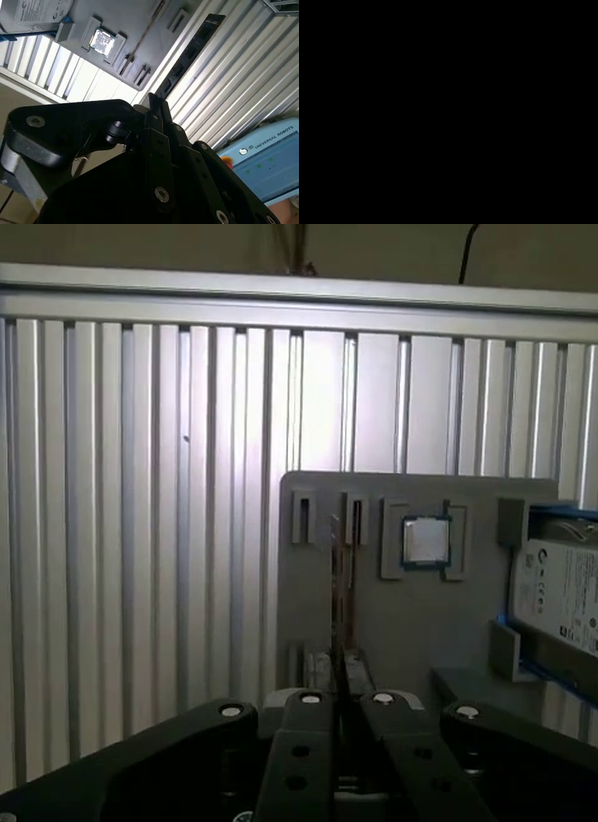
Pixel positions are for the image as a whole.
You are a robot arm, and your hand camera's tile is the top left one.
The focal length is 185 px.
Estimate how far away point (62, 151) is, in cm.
6.7
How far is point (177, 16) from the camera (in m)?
0.280
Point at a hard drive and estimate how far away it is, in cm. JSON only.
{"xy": [37, 12], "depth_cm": 22.0}
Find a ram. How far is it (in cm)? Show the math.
Location: (192, 51)
Endpoints: (158, 96), (217, 15)
Size in the image = √((217 - 158)² + (96 - 15)²) = 100 px
Actual size ≈ 7.4 cm
Distance from the camera = focal length · actual size / size in the image = 185 · 7.4 / 100 = 13.7 cm
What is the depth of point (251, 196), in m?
0.083
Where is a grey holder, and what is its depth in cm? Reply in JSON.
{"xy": [135, 32], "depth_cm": 30.9}
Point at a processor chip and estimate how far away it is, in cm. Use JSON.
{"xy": [102, 41], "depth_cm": 30.7}
